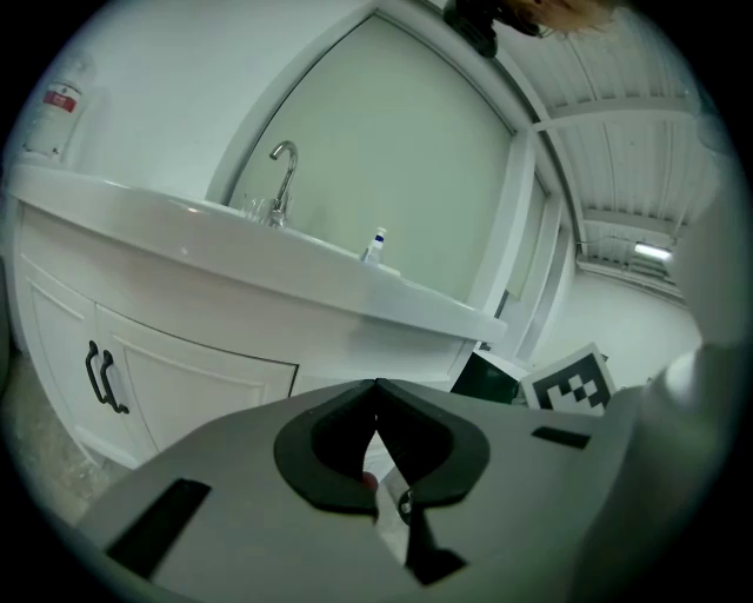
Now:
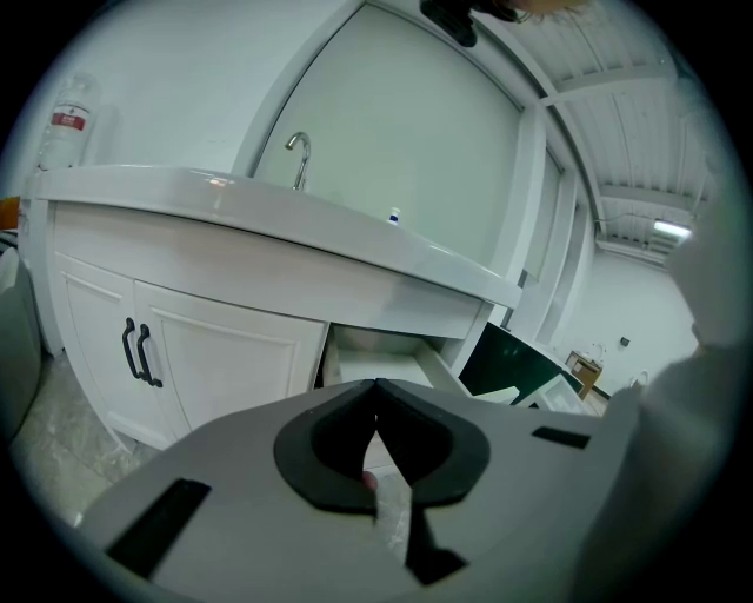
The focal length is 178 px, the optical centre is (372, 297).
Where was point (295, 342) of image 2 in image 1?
[263, 384]
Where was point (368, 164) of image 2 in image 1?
[356, 180]
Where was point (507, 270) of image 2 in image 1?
[490, 290]
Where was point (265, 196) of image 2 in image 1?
[223, 234]
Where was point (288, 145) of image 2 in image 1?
[273, 155]
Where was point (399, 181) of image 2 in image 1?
[386, 200]
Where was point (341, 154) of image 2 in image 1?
[329, 168]
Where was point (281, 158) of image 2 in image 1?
[266, 167]
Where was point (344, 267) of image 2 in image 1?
[315, 309]
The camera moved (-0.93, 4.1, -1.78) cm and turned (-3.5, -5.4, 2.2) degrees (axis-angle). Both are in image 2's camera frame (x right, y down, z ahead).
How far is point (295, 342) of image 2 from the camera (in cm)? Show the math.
Same point in image 1: (263, 384)
Lens distortion: too large to triangulate
Depth by eye: about 23.0 cm
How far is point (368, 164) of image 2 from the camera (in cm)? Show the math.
Same point in image 1: (356, 180)
Lens distortion: too large to triangulate
Depth by eye: about 69.8 cm
